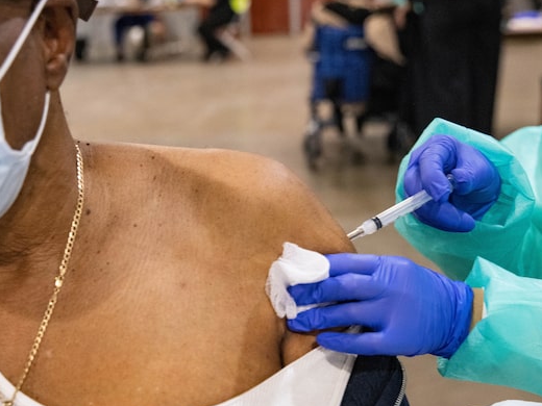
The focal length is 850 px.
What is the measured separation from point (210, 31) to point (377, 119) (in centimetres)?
490

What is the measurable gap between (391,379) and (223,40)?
9.00 m

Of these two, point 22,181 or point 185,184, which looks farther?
point 185,184

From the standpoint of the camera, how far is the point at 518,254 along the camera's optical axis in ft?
4.31

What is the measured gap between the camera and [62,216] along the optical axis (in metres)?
0.99

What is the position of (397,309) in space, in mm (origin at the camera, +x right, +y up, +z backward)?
(147, -124, -989)

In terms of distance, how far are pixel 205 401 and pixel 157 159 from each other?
32 centimetres

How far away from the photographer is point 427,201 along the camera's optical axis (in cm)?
117

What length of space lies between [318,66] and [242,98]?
2121mm

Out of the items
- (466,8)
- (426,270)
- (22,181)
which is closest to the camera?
(22,181)

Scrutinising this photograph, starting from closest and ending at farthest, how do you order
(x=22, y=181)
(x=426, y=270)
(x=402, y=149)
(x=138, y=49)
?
(x=22, y=181)
(x=426, y=270)
(x=402, y=149)
(x=138, y=49)

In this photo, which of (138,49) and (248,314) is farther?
(138,49)

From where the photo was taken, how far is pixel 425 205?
1189 millimetres

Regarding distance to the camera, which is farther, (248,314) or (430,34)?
(430,34)

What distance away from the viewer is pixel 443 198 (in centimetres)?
115

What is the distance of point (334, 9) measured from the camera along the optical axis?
4.62 metres

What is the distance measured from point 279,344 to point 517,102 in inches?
207

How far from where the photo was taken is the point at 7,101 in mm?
829

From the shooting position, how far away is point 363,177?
4.32 m

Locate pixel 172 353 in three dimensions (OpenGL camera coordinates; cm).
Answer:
(-11, -17, -97)

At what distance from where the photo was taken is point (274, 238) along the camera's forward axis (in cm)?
103

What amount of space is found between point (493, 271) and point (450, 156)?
0.19 meters

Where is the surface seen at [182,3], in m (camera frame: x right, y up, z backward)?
(-0.99, 2.23, -9.47)
